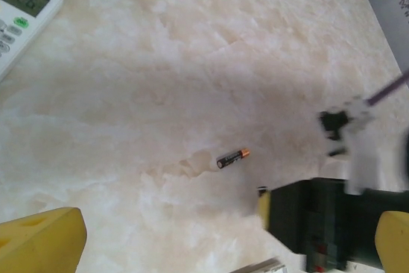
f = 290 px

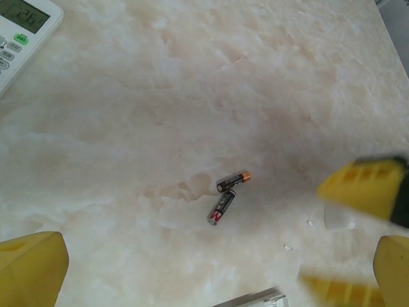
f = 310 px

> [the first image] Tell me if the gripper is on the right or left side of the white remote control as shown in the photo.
right
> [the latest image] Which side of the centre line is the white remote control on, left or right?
left
